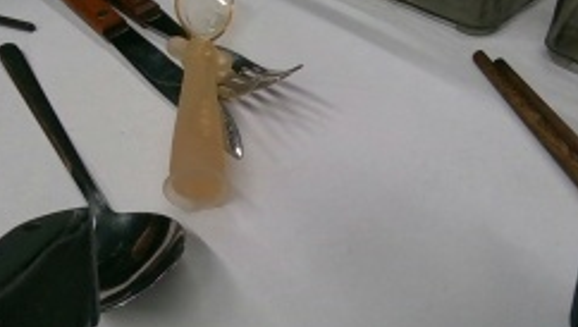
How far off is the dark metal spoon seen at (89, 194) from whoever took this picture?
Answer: 18.0 cm
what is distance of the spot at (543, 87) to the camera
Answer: 19.4 cm
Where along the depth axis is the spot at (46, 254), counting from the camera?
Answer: 6.5 cm
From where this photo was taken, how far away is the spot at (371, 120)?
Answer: 19.2 cm
